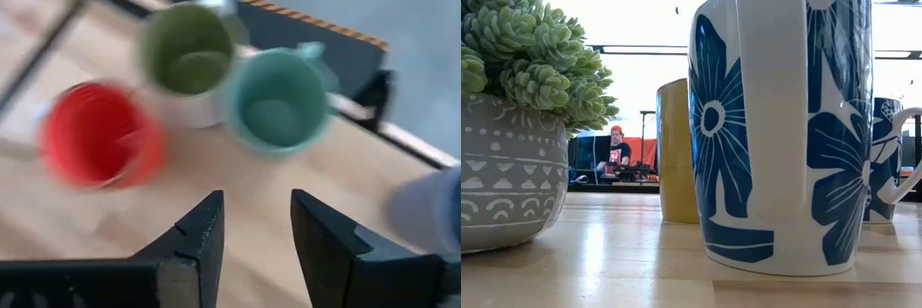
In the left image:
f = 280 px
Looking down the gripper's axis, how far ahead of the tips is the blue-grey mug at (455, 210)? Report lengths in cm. 16.0cm
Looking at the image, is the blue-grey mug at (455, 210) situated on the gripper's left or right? Right
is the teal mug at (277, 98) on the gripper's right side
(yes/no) Yes
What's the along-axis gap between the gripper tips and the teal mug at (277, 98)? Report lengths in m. 0.216m
